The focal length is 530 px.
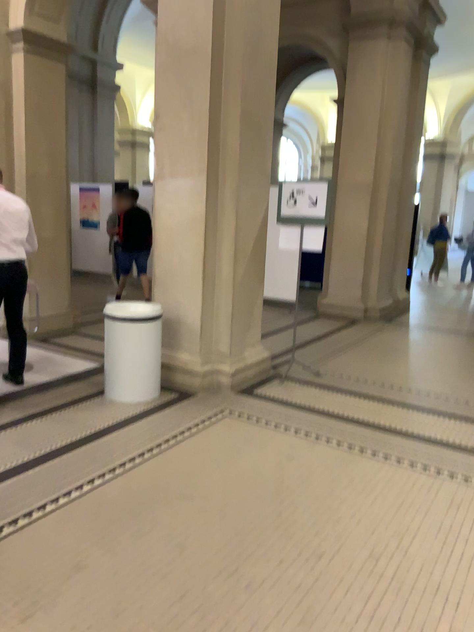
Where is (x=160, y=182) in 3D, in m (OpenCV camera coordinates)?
(-0.66, -1.12, 4.49)

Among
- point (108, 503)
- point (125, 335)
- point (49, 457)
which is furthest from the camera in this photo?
point (125, 335)

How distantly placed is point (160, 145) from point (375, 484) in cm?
312

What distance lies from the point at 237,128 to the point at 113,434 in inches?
100

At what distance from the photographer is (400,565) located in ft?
7.64

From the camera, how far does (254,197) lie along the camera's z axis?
4.47m

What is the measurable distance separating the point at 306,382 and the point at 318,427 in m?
1.01

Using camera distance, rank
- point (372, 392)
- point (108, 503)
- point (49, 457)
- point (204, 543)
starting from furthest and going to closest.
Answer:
point (372, 392) → point (49, 457) → point (108, 503) → point (204, 543)

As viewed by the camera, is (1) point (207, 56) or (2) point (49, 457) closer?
(2) point (49, 457)

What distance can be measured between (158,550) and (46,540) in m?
0.51

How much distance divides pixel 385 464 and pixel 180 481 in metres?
1.29

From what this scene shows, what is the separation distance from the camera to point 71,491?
2.80 m

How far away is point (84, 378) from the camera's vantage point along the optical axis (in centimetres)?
467

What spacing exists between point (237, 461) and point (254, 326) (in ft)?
5.91

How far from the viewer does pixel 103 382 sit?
15.0 ft

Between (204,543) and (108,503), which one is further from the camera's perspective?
(108,503)

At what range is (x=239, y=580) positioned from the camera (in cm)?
219

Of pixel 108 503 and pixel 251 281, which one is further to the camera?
pixel 251 281

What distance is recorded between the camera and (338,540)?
2488 mm

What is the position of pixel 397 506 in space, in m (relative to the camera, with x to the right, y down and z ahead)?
(0.85, 1.02, 2.81)

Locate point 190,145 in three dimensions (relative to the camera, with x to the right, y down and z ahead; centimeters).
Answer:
(-39, -136, 425)

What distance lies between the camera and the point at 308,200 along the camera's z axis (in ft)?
15.7

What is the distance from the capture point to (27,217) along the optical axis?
13.3 ft
